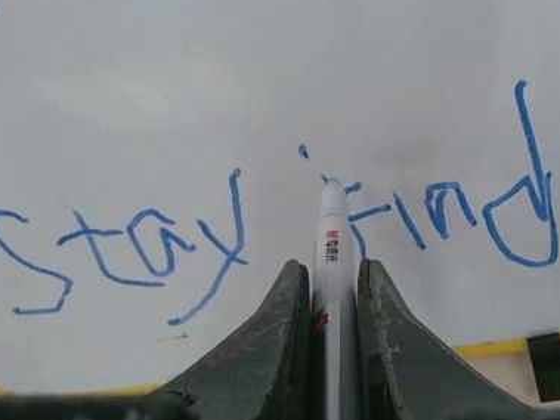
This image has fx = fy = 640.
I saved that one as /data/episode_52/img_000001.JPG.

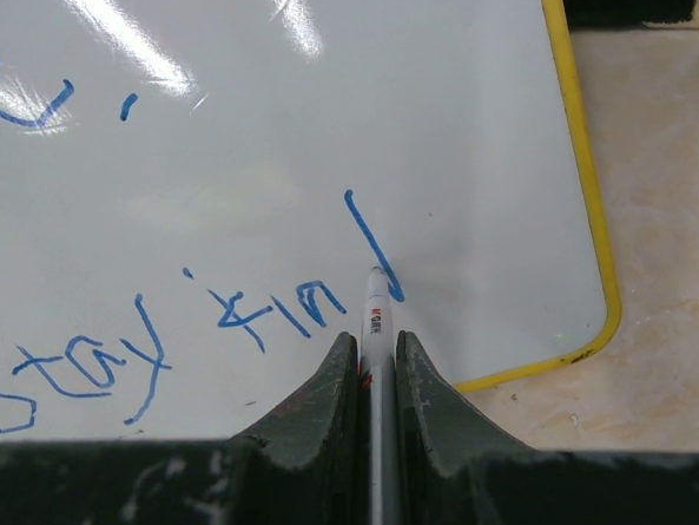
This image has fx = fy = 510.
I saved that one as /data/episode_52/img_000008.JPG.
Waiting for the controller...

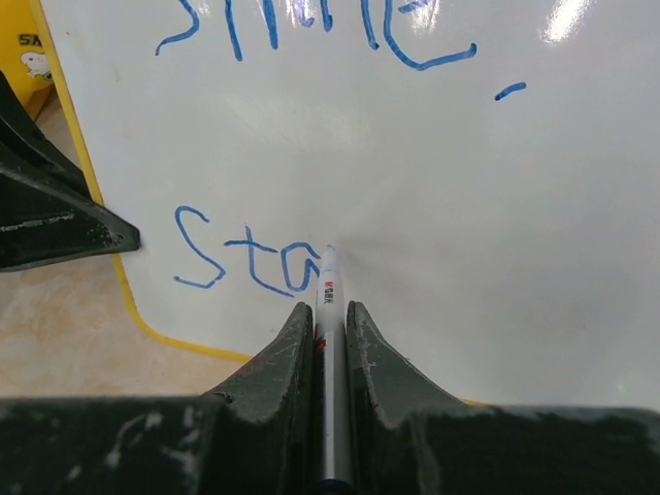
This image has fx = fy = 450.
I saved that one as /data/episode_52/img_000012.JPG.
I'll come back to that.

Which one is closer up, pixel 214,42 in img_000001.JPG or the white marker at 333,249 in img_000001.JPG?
The white marker at 333,249 in img_000001.JPG
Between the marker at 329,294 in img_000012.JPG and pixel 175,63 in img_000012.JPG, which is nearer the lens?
The marker at 329,294 in img_000012.JPG
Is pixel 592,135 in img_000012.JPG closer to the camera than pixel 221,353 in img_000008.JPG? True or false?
True
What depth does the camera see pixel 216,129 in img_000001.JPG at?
226 mm
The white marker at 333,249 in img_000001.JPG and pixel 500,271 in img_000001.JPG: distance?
106 mm
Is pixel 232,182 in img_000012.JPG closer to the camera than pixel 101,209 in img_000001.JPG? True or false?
True
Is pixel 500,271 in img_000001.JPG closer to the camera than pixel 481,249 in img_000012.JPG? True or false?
False
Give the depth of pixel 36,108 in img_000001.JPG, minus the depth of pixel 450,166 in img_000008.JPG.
55 mm
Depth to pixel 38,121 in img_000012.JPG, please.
427 mm
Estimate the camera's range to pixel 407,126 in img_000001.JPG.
210 mm
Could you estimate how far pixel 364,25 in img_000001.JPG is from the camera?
196 mm
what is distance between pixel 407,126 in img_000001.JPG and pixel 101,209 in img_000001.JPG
121 mm
